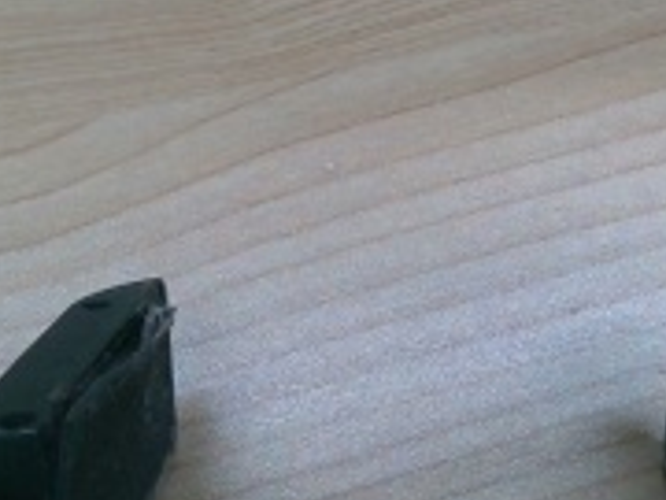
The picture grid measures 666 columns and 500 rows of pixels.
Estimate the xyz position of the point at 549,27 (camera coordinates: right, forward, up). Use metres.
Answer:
(0.039, 0.147, 0.040)

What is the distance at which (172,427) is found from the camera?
0.338ft

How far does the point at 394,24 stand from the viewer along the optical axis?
14.7 cm

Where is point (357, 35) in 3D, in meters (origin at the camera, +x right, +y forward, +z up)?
(0.004, 0.146, 0.038)

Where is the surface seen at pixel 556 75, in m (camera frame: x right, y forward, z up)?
(0.039, 0.141, 0.030)

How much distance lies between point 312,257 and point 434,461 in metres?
0.035

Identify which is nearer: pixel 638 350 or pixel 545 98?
pixel 638 350

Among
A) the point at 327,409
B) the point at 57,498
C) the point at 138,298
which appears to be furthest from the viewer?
the point at 327,409

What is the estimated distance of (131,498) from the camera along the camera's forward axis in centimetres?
7.8

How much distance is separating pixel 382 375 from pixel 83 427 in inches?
2.03

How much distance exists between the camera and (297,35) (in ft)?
0.479

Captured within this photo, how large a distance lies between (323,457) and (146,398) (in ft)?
0.102

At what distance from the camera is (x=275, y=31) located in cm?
14.7

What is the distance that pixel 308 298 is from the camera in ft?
0.385

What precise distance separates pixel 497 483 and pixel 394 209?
0.147ft

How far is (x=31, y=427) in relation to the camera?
0.063m

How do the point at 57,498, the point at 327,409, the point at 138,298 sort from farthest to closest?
1. the point at 327,409
2. the point at 138,298
3. the point at 57,498

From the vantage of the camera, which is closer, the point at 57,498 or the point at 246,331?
the point at 57,498

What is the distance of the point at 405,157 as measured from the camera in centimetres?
13.1

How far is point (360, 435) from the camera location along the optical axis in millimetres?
106

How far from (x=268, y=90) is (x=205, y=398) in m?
0.056

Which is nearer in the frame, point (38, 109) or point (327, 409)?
point (327, 409)

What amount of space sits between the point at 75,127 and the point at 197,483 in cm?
6.4
